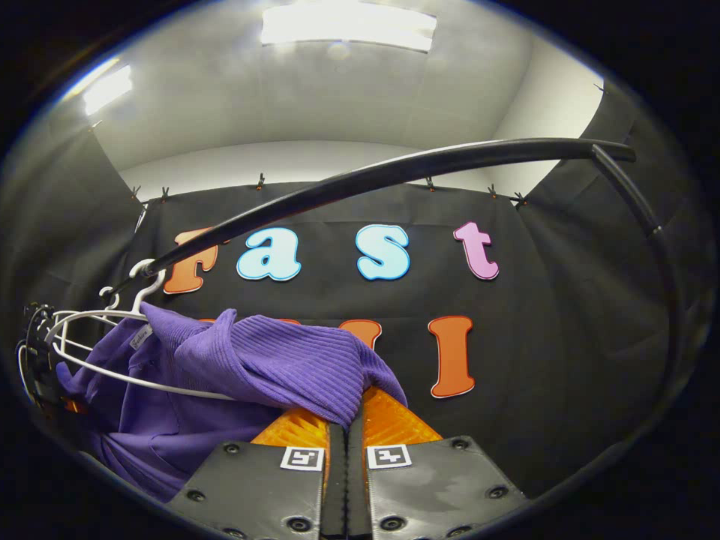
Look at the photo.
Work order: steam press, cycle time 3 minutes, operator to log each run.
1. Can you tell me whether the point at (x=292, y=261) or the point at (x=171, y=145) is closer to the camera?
the point at (x=292, y=261)
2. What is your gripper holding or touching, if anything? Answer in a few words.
A purple ribbed garment
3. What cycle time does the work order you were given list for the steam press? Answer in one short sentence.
The listed cycle time is 3 minutes.
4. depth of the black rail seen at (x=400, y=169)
about 14.4 centimetres
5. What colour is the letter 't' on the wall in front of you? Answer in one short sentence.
The letter 't' is pink.
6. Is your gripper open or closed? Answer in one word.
Closed
